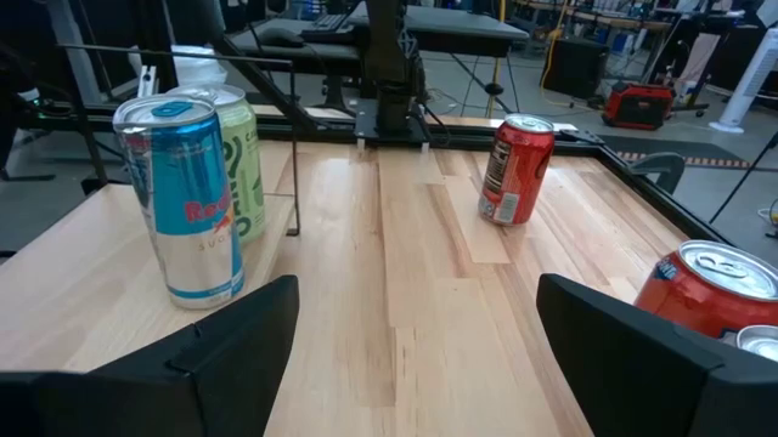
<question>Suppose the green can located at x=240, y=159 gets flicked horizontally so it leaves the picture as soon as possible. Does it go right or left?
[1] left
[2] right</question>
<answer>1</answer>
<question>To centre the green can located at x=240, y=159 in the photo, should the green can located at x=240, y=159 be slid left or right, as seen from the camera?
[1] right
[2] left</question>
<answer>1</answer>
